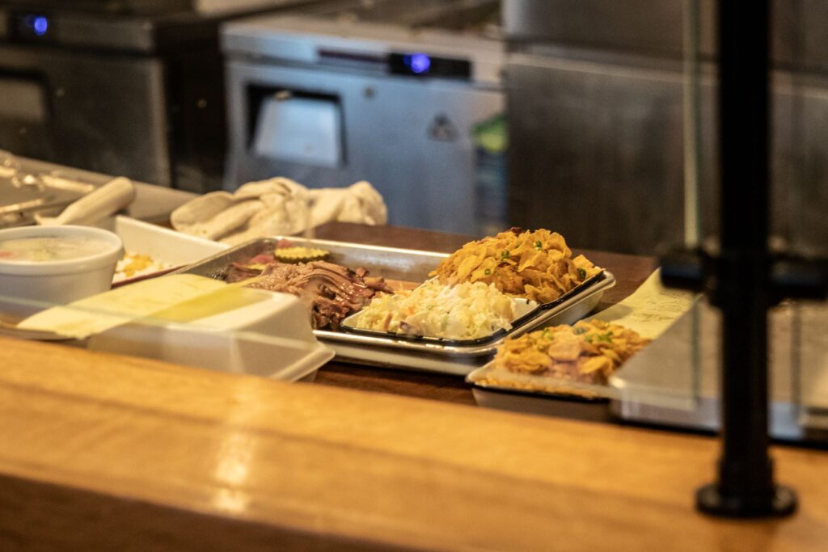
The distance separating the white foam container located at (230, 340) and the paper receipt located at (650, 308) is roughly 1 foot.
The z-distance from the camera to the stainless steel tray located at (409, 272) is 5 feet.
From where the picture was taken, the spot at pixel (728, 338) is about 3 feet away.
From where the picture was taken, the pickle slice is about 5 feet away.
From the look of it, the paper receipt located at (650, 308) is 4 feet from the camera.
The segment joining the spot at pixel (244, 452) and the stainless steel tray located at (409, 272) has a length of 1 foot.
The camera sees the white foam container located at (230, 340) at a depth of 4 feet.
